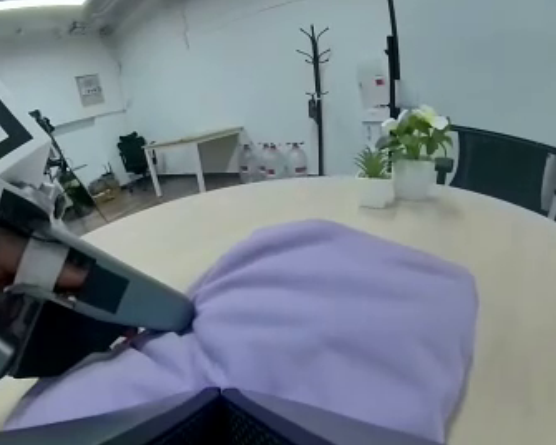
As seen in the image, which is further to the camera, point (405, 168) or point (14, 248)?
point (405, 168)

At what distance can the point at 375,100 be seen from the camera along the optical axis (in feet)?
8.000

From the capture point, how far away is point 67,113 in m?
3.207

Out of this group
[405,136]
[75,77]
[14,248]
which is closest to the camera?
[14,248]

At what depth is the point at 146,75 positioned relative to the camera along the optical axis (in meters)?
3.714

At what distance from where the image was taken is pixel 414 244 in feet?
0.940

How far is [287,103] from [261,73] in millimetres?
508

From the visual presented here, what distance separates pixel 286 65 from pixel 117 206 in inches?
114.28

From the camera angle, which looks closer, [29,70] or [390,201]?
[390,201]

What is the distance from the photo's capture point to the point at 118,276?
0.345ft

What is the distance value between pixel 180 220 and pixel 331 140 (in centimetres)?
270.9

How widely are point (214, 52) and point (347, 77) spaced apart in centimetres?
178.9

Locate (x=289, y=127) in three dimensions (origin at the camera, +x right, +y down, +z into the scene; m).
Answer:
(0.158, -1.136, 3.020)

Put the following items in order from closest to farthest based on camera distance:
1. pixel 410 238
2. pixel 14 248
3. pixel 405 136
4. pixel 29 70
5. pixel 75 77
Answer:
pixel 14 248, pixel 410 238, pixel 405 136, pixel 29 70, pixel 75 77

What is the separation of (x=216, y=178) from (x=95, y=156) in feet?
7.620

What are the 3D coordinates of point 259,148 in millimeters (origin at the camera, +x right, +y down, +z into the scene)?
(-216, -952, 3247)

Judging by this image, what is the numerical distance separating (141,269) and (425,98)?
1.013 metres

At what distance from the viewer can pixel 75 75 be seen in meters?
3.214

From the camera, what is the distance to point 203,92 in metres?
3.384

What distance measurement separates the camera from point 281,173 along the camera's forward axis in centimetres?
308.1

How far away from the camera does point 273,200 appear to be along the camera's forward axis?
18.03 inches

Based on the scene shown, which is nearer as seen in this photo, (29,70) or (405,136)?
(405,136)

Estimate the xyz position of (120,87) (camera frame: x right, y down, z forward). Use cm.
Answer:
(-281.9, -270.9, 400.6)
